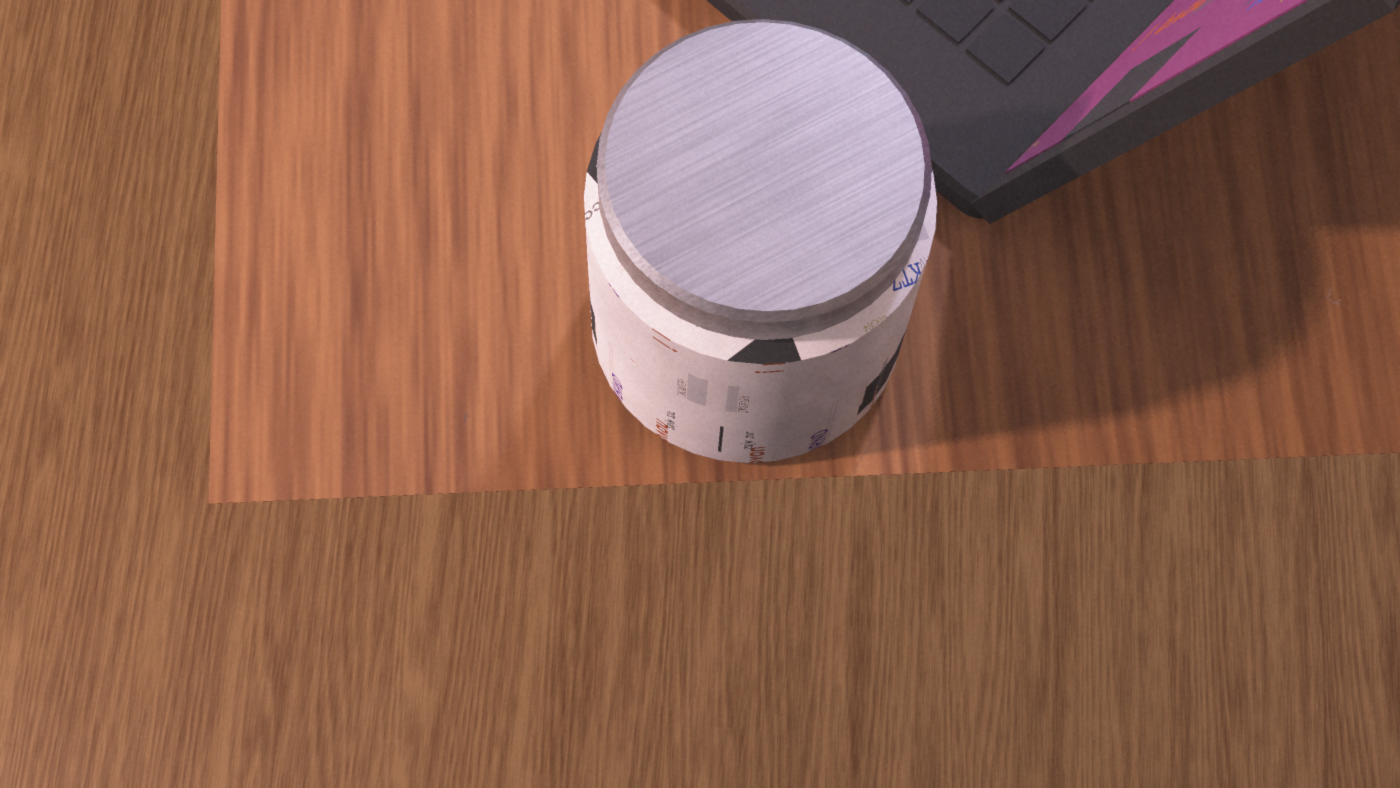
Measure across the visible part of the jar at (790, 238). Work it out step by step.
True span: about 8.4 cm
Endpoints: (587, 250), (934, 230)
Span in the image = sqrt((934 - 587)^2 + (250 - 230)^2) = 348 px
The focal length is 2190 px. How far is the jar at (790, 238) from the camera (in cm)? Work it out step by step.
Depth = focal length * true span / span in the image = 2190 * 8.4 / 348 = 52.9 cm
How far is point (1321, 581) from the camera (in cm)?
150.9
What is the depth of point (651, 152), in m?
0.517
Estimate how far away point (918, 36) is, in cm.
63.1
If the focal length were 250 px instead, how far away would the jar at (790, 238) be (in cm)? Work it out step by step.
Depth = focal length * true span / span in the image = 250 * 8.4 / 348 = 6.0 cm
